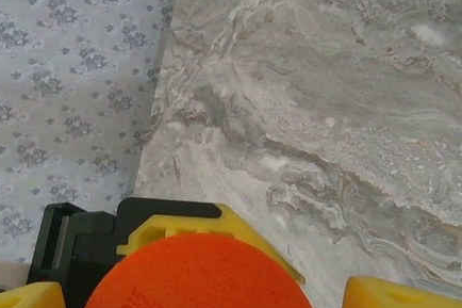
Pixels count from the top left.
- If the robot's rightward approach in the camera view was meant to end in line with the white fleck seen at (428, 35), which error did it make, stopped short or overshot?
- stopped short
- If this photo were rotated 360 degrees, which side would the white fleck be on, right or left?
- right
